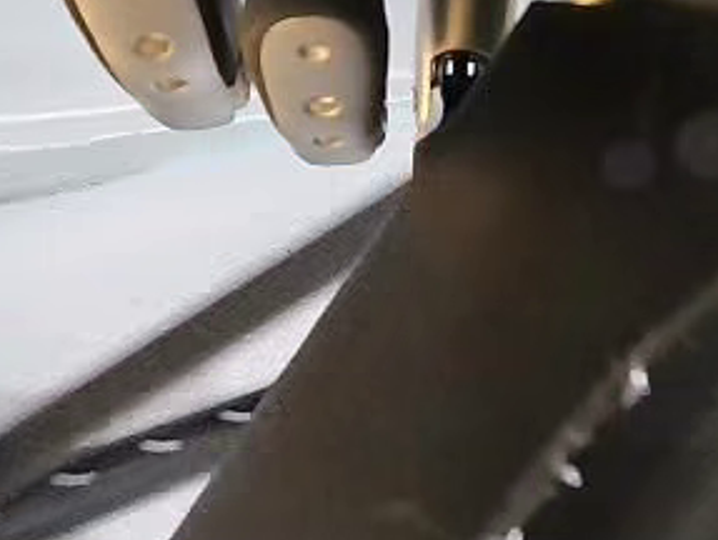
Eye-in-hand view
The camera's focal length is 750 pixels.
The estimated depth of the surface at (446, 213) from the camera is 7.5 cm.
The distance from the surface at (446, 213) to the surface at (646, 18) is 2.7 cm.
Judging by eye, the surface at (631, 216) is 6.7 cm from the camera.
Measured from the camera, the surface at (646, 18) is 6.8 cm away.
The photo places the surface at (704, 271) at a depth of 6.3 cm.
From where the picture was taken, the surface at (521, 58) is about 7.6 cm away.
